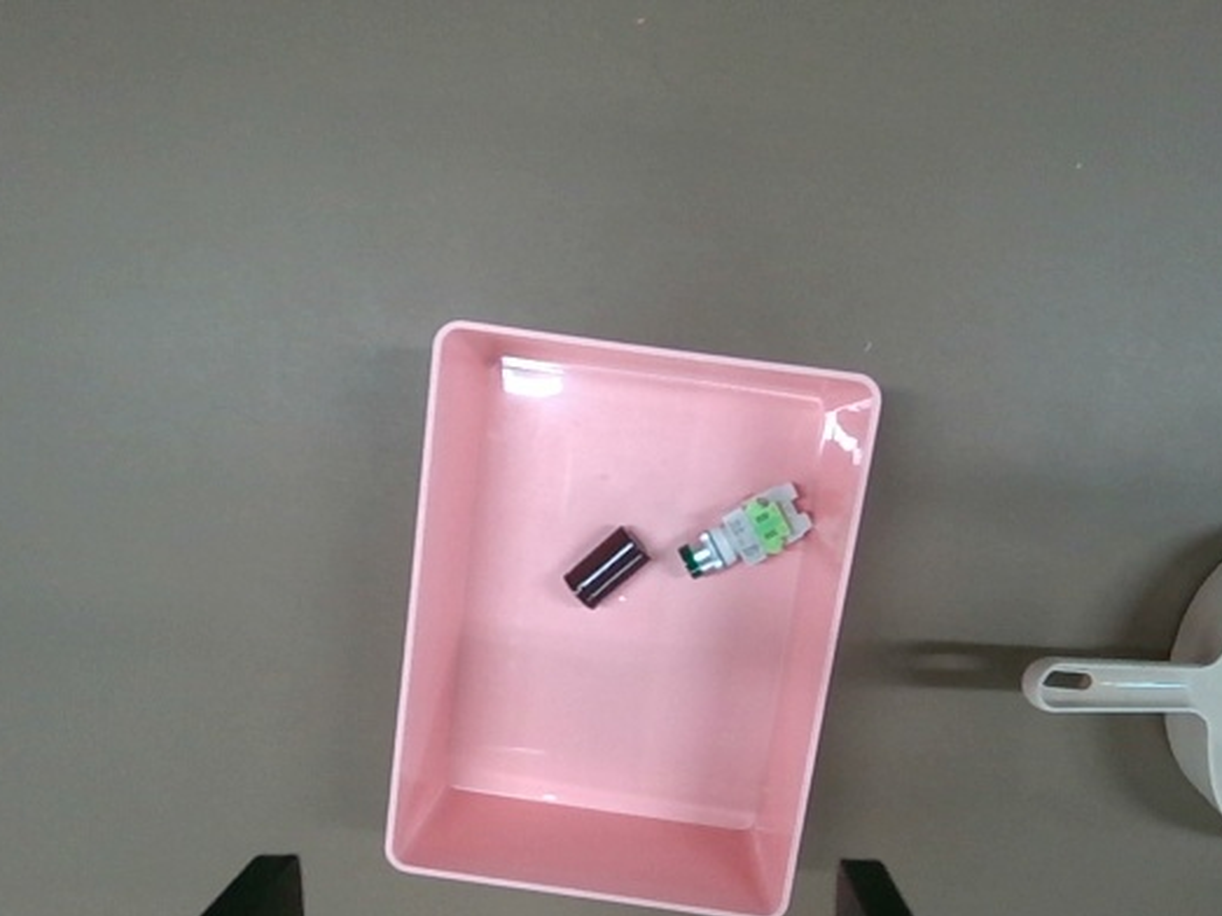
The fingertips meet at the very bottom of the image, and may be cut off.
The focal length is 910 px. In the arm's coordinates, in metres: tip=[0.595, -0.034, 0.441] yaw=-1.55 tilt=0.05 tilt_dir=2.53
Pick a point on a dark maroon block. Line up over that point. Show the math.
Dark maroon block: at (608, 568)
Spot straight below the gripper: (633, 576)
Offset right in the image ≈ -0.015 m
Offset up in the image ≈ 0.009 m
Image right, in the arm's axes = (cos(yaw), sin(yaw)) = (cos(-1.55), sin(-1.55)) = (0.021, -1.000)
Image up, in the arm's axes = (-sin(yaw), cos(yaw)) = (1.000, 0.021)
Move = offset right × image right + offset up × image up = -0.015 × (0.021, -1.000) + 0.009 × (1.000, 0.021) = (0.009, 0.015) m
Target = tip + move = (0.595, -0.034) + (0.009, 0.015) = (0.604, -0.019) m
Length of the move = √(0.009² + 0.015²) = 0.017 m
Lined up to begin with (within 0.02 m)? 0.017 < 0.02, so yes
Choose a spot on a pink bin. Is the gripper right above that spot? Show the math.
Pink bin: at (414, 608)
Spot straight below the gripper: (633, 576)
Offset right in the image ≈ -0.120 m
Offset up in the image ≈ -0.003 m
Image right, in the arm's axes = (cos(yaw), sin(yaw)) = (cos(-1.55), sin(-1.55)) = (0.021, -1.000)
Image up, in the arm's axes = (-sin(yaw), cos(yaw)) = (1.000, 0.021)
Move = offset right × image right + offset up × image up = -0.120 × (0.021, -1.000) + (-0.003) × (1.000, 0.021) = (-0.006, 0.120) m
Target = tip + move = (0.595, -0.034) + (-0.006, 0.120) = (0.589, 0.086) m
Length of the move = √((-0.006)² + 0.120²) = 0.120 m
Lined up (within 0.02 m)? 0.120 ≥ 0.02, so no
